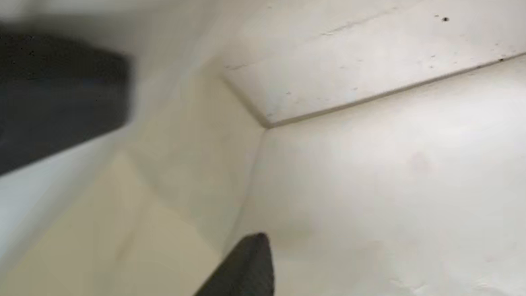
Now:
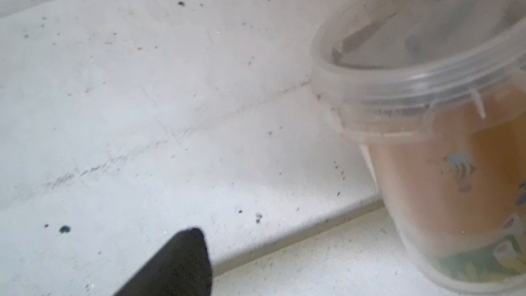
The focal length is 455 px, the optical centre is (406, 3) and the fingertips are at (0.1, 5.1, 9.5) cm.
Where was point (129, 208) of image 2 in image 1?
[480, 10]
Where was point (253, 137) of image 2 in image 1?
out of view
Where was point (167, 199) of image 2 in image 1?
[501, 6]
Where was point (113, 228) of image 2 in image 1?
[470, 21]
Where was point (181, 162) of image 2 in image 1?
out of view
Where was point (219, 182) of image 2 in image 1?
out of view
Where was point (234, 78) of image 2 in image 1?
out of view
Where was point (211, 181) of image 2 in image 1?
out of view
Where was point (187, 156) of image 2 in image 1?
out of view
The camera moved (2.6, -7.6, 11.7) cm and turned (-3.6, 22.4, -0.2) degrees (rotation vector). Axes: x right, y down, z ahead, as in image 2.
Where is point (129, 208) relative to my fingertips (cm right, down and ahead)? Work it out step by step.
Match in image 1: (480, 10)
Lens distortion: small
With the camera's turn undone = (480, 10) rotated by (3.6, -22.4, 0.2) degrees = (300, -19)
Shift in y = -19 - 208 = -227 px
Pixels from centre = -19 - 3 = -22 px
Depth = (focal length · move down - pixels from centre · move ahead) / shift = (455 · (-7.6) - (-22) · 11.7) / (-227) = (-3458 - (-257.4)) / (-227) = -3200.6 / (-227) = 14.1 cm
Right of the camera ≈ -8.6 cm
Down from the camera ≈ 6.0 cm
From the fingertips = (right, down, depth) - fingertips = (-8.6, 6.0, 14.1) - (0.1, 5.1, 9.5) = (-8.7, 0.9, 4.6) cm
Between the fingers? no
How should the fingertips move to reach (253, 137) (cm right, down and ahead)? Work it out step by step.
Match in image 1: out of view, so can't triangulate
Depth by eye ≈ 15.4 cm
Right of the camera ≈ -5.2 cm
Down from the camera ≈ 4.2 cm
From the fingertips = (right, down, depth) - fingertips = (-5.2, 4.2, 15.4) - (0.1, 5.1, 9.5) = (-5.3, -0.9, 5.9) cm
Between the fingers? no
